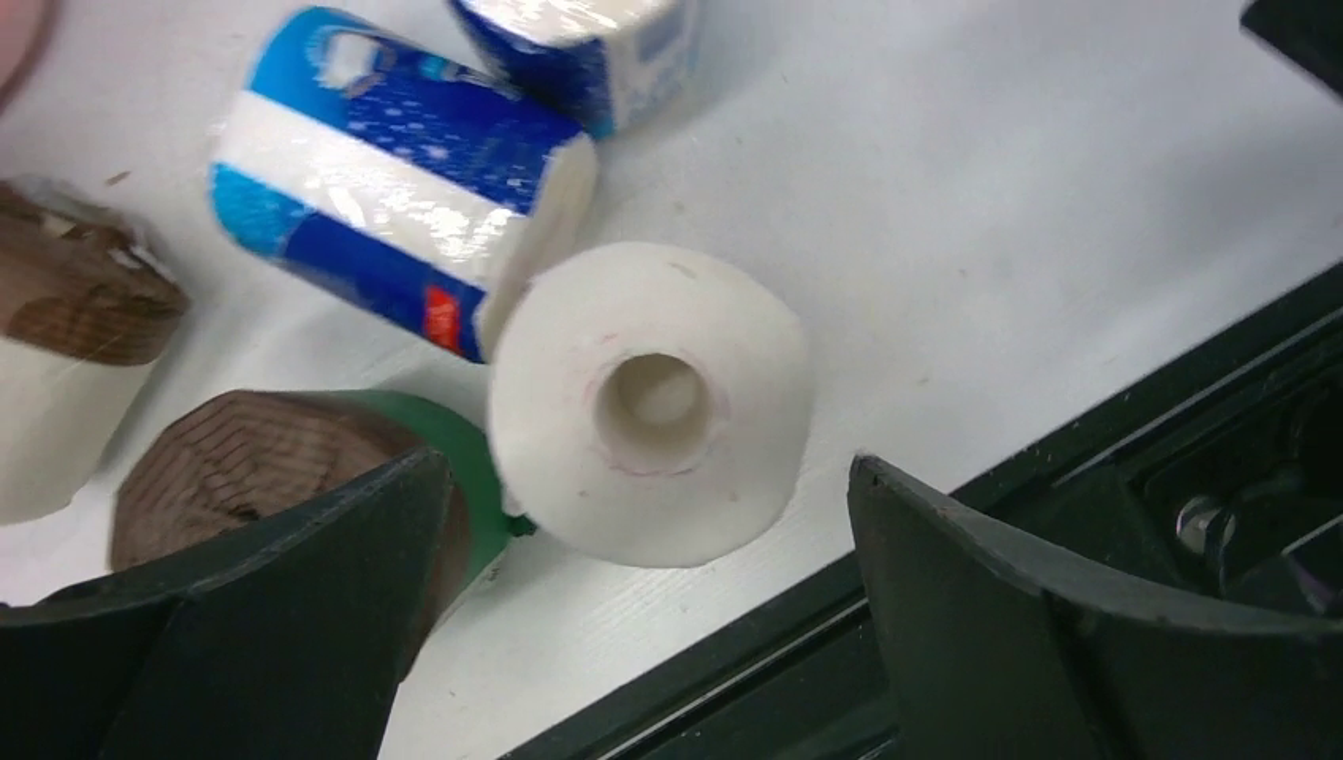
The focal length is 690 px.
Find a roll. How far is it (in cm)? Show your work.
Location: (650, 383)
Edges: (492, 366), (804, 444)
Apparent span = √((804 − 492)² + (444 − 366)²) = 322 px
Actual span ≈ 10.7 cm
Distance = focal length × actual span ÷ apparent span = 690 × 10.7 ÷ 322 = 22.9 cm
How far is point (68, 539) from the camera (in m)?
0.34
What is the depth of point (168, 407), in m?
0.34
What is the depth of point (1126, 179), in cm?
34.1
